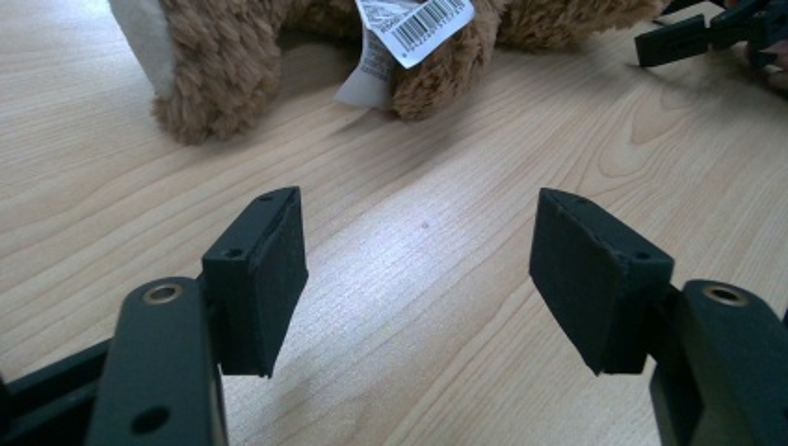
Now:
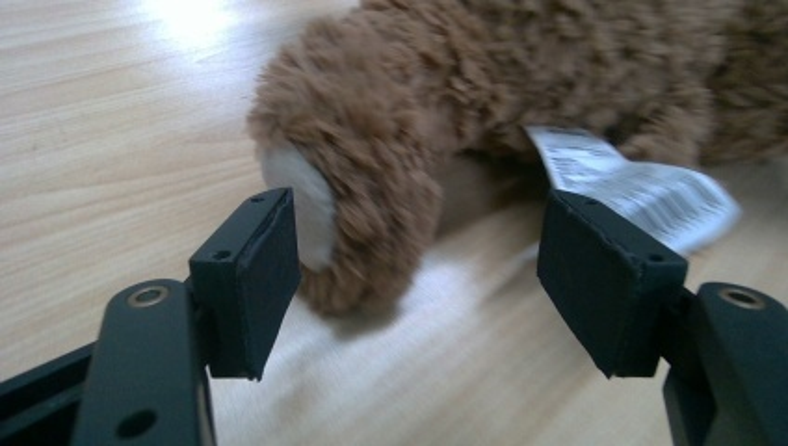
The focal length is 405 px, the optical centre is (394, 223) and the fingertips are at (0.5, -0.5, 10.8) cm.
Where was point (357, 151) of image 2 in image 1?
out of view
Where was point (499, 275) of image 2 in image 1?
[339, 122]
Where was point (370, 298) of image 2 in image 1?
[220, 119]
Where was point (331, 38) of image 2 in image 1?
out of view
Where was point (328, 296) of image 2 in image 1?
[179, 113]
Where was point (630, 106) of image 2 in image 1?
out of view
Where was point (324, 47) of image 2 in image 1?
out of view
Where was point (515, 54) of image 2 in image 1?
out of view
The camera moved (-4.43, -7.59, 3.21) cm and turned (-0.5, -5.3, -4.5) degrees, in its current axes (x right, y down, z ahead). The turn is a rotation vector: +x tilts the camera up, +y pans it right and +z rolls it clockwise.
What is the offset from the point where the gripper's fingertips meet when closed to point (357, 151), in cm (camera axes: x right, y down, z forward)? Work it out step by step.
In image 1: out of view, so can't triangulate
Depth by eye: about 12.8 cm
Right of the camera = (x - centre x) * depth / focal length = (357 - 394) * 12.8 / 405 = -1.2 cm
Down from the camera = (y - centre y) * depth / focal length = (151 - 223) * 12.8 / 405 = -2.3 cm
Offset = (right, down, depth) - fingertips = (-1.2, -2.3, 12.8) - (0.5, -0.5, 10.8) = (-1.7, -1.8, 2.0) cm
If I closed now, would that point be between the fingertips? no
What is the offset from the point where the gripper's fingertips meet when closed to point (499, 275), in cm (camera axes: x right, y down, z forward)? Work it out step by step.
In image 1: (339, 122)
Lens distortion: small
Corrected for the turn = (339, 122) rotated by (0.5, 5.3, 4.5) degrees = (385, 116)
Parallax in y = 116 - 275 = -159 px
Pixels from centre = 116 - 223 = -107 px
Depth = (focal length * move down - pixels from centre * move ahead) / parallax = (405 * (-7.59) - (-107) * 3.21) / (-159) = (-3073.95 - (-343.47)) / (-159) = -2730.48 / (-159) = 17.2 cm
Right of the camera = (x - centre x) * depth / focal length = (499 - 394) * 17.2 / 405 = 4.5 cm
Down from the camera = (y - centre y) * depth / focal length = (275 - 223) * 17.2 / 405 = 2.2 cm
Offset = (right, down, depth) - fingertips = (4.5, 2.2, 17.2) - (0.5, -0.5, 10.8) = (4.0, 2.7, 6.4) cm
If I closed now, would that point be between the fingertips? no
